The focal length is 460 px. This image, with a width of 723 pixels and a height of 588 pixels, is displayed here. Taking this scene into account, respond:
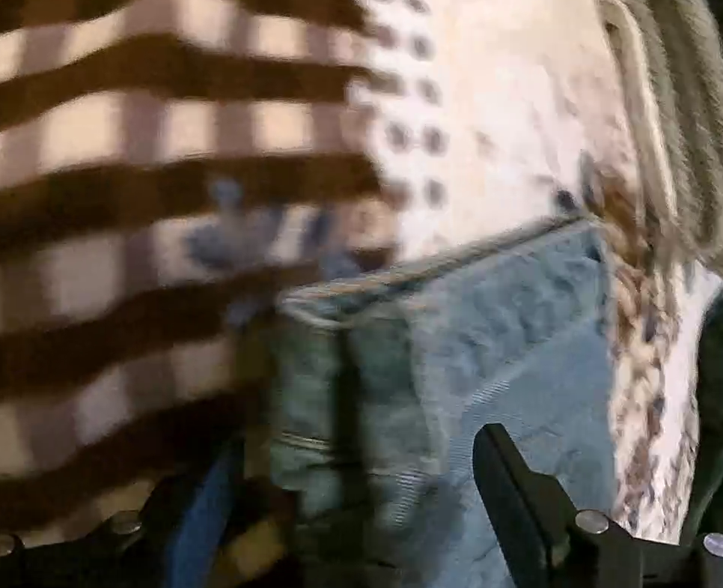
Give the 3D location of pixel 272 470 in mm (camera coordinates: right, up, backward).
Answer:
(-26, -52, -125)

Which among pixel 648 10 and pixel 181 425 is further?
pixel 648 10

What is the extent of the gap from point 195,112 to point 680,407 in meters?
0.656

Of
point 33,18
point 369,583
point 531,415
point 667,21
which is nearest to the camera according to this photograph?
point 33,18

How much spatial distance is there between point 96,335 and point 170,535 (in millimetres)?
53

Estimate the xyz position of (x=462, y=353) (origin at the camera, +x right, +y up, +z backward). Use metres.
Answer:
(0.033, -0.019, -0.143)

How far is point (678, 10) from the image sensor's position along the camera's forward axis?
11.49 inches

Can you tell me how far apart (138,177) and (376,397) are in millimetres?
85

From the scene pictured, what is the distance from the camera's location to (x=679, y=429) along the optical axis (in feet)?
1.632

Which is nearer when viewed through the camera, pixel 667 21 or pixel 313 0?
pixel 313 0

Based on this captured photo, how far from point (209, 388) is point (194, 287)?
0.028 meters

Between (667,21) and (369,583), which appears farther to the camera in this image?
(667,21)

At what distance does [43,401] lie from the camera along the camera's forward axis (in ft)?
0.284

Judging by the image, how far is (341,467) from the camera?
4.89 inches

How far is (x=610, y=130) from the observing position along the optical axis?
0.989ft

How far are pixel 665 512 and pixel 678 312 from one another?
11.60 inches

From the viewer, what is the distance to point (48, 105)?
0.082 meters

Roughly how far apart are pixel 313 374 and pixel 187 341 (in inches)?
1.40

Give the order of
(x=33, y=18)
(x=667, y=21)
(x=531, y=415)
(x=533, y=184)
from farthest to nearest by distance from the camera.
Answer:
(x=667, y=21) > (x=533, y=184) > (x=531, y=415) > (x=33, y=18)

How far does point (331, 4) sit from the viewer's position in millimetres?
134

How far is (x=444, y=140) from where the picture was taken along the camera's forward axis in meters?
0.168

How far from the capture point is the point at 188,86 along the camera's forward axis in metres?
0.106

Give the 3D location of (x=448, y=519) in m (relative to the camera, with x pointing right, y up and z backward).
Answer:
(0.029, -0.075, -0.134)
